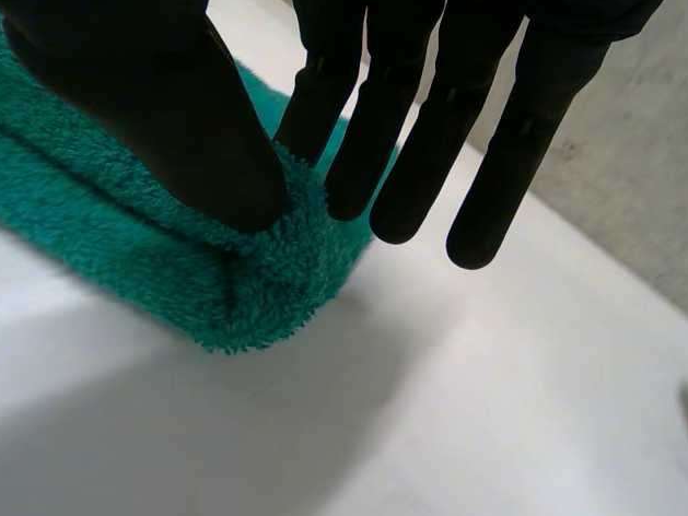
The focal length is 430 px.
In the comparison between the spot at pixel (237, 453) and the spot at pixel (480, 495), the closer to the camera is the spot at pixel (237, 453).
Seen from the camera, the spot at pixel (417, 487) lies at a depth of 13.4 cm.
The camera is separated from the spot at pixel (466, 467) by 15.0 cm.
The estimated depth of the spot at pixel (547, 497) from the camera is 15.9 cm.
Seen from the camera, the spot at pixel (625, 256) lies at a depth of 55.7 cm.
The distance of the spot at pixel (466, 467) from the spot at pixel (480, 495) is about 1.0 cm.
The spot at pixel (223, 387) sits 12.6 cm from the camera.
